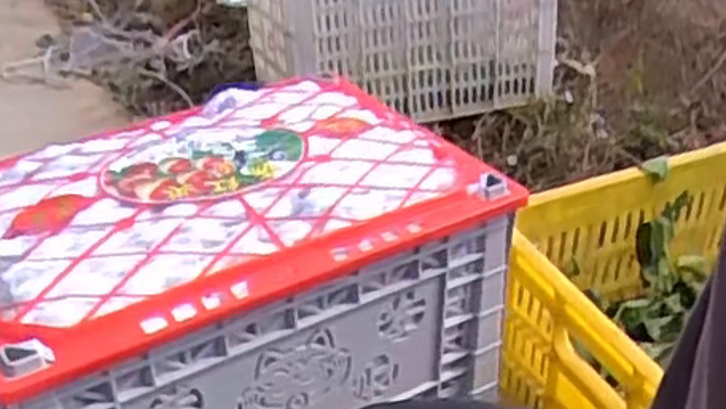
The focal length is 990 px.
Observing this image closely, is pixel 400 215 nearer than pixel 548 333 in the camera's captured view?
Yes

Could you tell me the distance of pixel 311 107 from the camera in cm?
83.5

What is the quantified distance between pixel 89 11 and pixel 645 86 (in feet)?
3.38

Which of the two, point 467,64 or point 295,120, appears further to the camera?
point 467,64

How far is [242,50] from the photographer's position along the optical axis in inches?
68.27

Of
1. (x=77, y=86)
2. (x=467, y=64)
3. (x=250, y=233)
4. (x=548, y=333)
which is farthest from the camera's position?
(x=77, y=86)

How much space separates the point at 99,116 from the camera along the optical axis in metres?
1.76

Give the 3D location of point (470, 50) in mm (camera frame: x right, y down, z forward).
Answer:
(166, -238, 1568)

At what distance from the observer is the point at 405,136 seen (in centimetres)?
82.2

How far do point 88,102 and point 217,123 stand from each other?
1.05m

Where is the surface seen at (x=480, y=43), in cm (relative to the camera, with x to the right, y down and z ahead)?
(18.1, -24.8, 157.0)

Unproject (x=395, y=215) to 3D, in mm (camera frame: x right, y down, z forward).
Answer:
(24, 9, 725)

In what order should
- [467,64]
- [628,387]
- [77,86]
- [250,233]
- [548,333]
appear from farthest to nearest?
[77,86] > [467,64] > [548,333] > [628,387] > [250,233]

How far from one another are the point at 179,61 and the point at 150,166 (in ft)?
3.58

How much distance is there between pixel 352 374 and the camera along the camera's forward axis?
0.76 m

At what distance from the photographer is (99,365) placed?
0.60 metres

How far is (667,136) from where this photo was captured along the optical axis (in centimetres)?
159.4

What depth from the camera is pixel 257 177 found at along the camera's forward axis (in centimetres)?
73.3

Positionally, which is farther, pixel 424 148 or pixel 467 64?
pixel 467 64

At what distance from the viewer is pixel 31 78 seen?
1794 millimetres

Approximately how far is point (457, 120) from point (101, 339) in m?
1.04

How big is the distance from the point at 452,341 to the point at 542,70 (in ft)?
3.02
